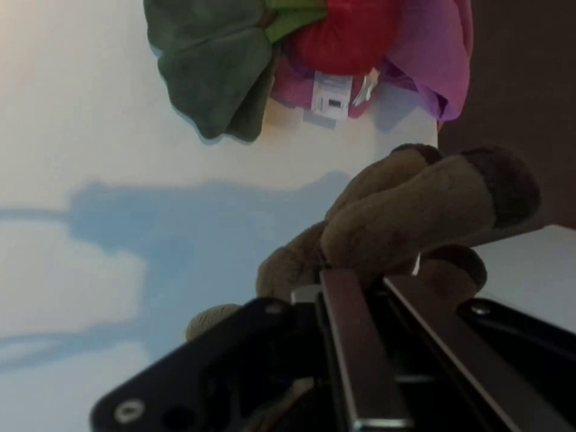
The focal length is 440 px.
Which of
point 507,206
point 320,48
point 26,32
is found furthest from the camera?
point 320,48

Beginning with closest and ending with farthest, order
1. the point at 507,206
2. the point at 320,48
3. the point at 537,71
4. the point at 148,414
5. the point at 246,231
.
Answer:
the point at 148,414, the point at 507,206, the point at 320,48, the point at 246,231, the point at 537,71

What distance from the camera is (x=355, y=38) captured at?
300 millimetres

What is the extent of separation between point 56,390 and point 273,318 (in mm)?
291

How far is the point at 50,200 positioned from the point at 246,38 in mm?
165

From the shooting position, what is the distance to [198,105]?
293 mm

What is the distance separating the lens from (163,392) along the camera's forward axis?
0.272 ft

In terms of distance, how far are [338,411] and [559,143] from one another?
2.45m

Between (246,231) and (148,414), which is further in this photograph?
(246,231)

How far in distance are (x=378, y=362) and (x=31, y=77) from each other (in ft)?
0.88

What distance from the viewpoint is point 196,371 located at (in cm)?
8.9

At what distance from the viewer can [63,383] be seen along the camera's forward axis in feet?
1.06

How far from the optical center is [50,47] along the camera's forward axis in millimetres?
261

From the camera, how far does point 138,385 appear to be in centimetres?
8.4

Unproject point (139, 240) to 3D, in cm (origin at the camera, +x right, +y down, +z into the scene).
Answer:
(-11.0, 1.8, 32.2)

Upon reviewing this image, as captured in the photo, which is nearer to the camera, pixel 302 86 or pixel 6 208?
pixel 6 208

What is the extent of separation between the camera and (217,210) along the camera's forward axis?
345 mm

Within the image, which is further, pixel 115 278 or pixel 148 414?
pixel 115 278

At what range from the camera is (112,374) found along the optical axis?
13.42 inches

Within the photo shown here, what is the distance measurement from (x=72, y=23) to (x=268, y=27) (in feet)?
0.39

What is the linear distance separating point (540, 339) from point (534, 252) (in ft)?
7.48

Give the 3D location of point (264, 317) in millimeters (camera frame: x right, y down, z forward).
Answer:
(-6, 26, 112)

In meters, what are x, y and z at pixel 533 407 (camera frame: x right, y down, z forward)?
(0.042, 0.033, 0.077)
